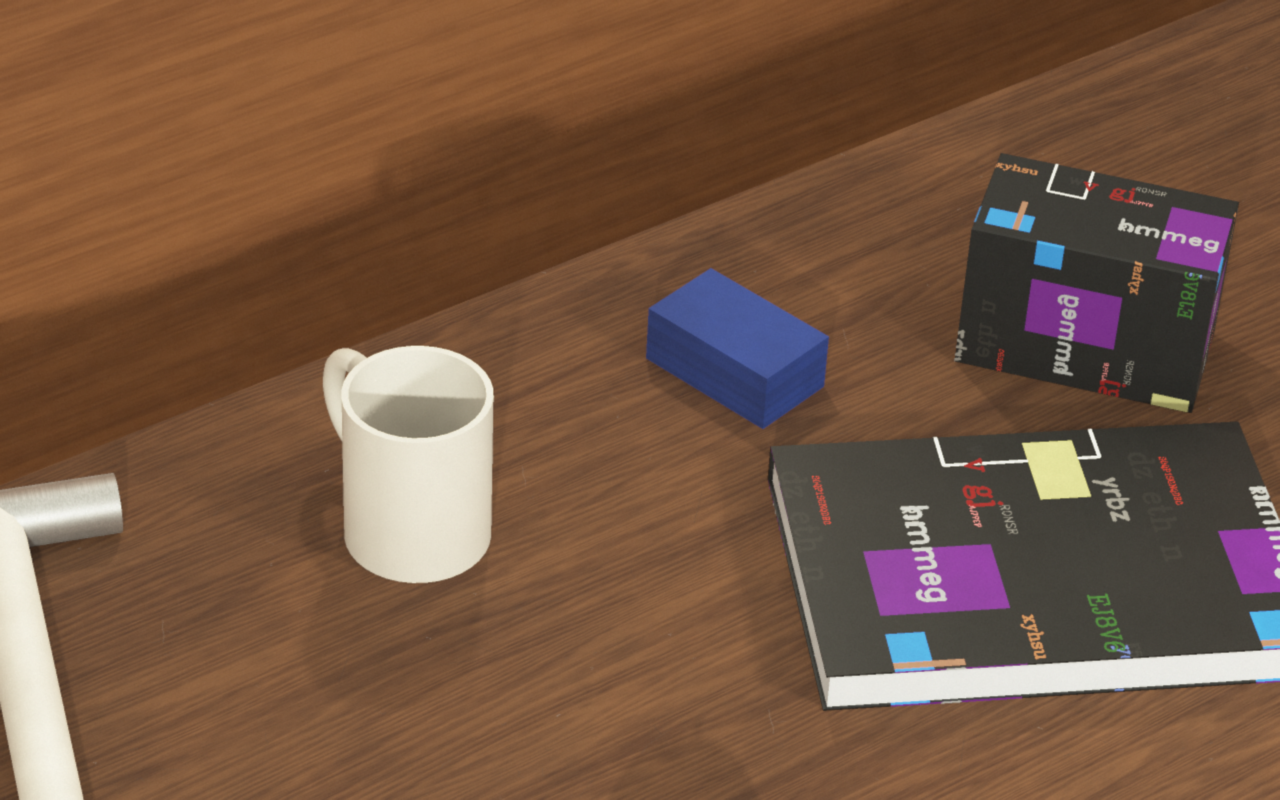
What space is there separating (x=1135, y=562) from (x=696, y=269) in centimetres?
30.0

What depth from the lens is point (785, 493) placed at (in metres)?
1.514

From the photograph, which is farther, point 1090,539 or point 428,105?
point 428,105

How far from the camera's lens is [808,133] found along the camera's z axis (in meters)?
2.135

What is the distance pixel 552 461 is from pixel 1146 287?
0.288 meters

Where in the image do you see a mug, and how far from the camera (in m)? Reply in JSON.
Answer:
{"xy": [413, 482], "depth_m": 1.451}

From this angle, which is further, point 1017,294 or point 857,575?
point 1017,294

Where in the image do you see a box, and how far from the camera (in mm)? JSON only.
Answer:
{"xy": [1095, 281], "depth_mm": 1570}

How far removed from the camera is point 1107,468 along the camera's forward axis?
60.48 inches

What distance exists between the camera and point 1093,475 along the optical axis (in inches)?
60.31

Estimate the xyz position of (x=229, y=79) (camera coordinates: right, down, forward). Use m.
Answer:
(-0.222, -0.174, 1.820)

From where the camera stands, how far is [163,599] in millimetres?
1474

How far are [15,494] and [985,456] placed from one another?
438 millimetres

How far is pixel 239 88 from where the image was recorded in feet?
5.995

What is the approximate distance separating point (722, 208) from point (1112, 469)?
0.920ft

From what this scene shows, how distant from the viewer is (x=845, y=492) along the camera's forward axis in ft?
4.974

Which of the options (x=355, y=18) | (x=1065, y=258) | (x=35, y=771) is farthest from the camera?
(x=355, y=18)

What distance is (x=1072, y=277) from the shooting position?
5.160ft

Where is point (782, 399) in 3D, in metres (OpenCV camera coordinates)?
(0.067, 0.000, 1.581)
